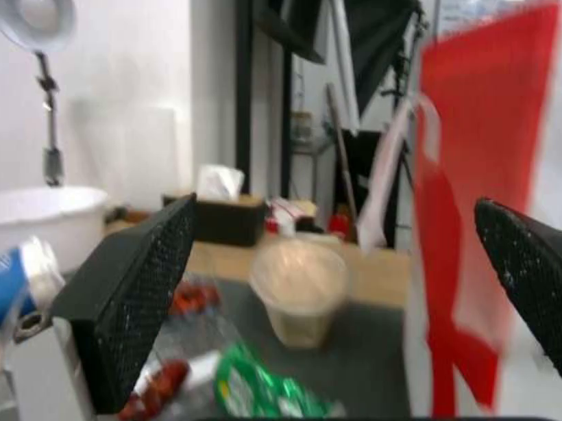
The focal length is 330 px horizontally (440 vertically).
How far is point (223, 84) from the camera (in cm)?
101.8
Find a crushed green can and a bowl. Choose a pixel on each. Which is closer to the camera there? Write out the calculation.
Crushed green can: pixel (249, 391), depth ~ 35.3 cm
Bowl: pixel (299, 276), depth ~ 57.9 cm
Compare the depths: 35.3 < 57.9
Closer to the camera: crushed green can
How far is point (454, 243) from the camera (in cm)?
22.2
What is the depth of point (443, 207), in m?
0.240
